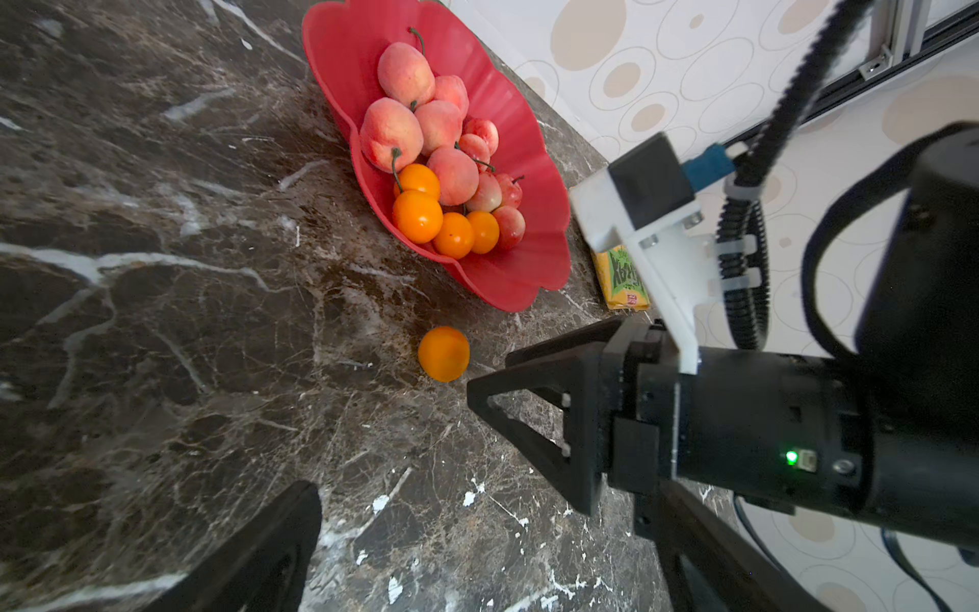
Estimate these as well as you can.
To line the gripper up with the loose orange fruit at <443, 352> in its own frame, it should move 2.5 cm left and 3.1 cm down.
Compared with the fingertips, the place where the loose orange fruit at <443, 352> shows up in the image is higher.
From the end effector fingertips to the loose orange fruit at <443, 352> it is 12.0 cm.
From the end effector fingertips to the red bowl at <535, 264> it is 23.0 cm.
